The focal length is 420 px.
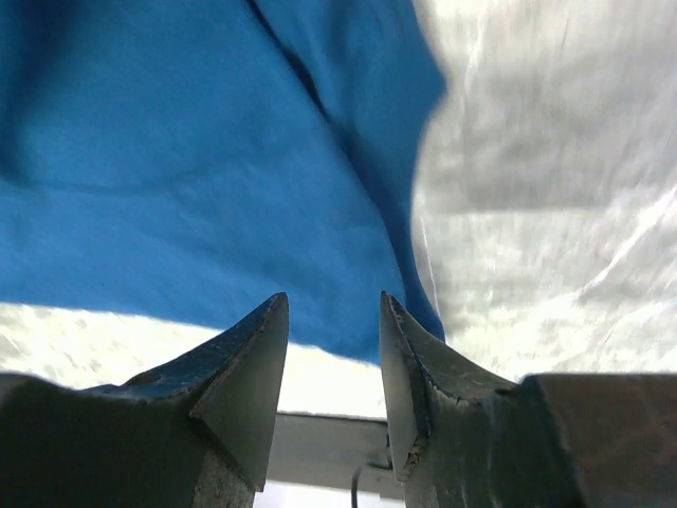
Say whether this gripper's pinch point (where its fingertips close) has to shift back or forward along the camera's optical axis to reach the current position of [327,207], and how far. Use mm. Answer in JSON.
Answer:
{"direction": "forward", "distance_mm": 26}

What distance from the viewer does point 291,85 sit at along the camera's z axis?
0.480ft

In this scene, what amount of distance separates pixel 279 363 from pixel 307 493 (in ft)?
1.082

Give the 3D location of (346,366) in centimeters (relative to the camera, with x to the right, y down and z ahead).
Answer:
(0.0, 7.1, 25.7)

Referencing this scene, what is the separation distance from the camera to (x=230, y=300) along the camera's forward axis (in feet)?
0.734

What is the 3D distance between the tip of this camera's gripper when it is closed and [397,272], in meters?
0.051

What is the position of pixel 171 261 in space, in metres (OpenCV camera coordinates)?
(-0.091, 0.005, 0.215)

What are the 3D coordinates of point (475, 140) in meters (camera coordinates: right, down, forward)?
(0.047, -0.041, 0.152)

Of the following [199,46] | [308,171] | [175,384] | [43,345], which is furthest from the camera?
[43,345]

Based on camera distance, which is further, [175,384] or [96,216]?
[96,216]

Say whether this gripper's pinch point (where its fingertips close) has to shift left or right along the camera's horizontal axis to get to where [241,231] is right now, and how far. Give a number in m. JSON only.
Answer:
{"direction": "left", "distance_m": 0.044}

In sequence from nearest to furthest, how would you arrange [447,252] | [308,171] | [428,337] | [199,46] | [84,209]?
[428,337], [199,46], [308,171], [447,252], [84,209]

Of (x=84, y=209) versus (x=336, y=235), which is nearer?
(x=336, y=235)

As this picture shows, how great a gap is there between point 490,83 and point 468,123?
0.015 metres

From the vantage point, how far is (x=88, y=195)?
0.200 metres

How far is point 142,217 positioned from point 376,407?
0.620 feet

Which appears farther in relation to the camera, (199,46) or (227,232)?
(227,232)

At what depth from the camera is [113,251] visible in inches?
8.53

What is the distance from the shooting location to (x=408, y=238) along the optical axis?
0.183m

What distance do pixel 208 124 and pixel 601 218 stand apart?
6.21 inches

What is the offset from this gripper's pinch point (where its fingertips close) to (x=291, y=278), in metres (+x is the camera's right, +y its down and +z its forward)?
(-0.022, -0.005, 0.056)

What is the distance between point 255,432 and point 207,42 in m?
0.125

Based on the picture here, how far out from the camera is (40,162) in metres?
0.186

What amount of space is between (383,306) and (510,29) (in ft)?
0.313

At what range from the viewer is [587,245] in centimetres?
17.1

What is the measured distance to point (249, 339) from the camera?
0.101 meters

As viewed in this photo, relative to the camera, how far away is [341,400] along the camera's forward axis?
0.283 metres
